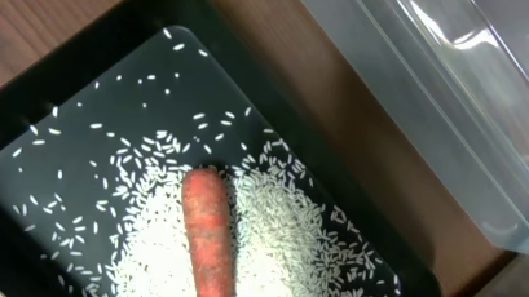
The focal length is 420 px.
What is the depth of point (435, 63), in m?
0.215
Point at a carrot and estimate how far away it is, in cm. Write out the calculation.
Pixel: (203, 191)
Endpoints: (192, 273), (231, 270)
Apparent size = √((231 − 192)² + (273 − 270)²) = 39 px
Actual size ≈ 2.4 cm
Distance = focal length × actual size ÷ apparent size = 420 × 2.4 ÷ 39 = 25.8 cm
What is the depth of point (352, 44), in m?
0.279
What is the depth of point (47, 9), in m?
0.256
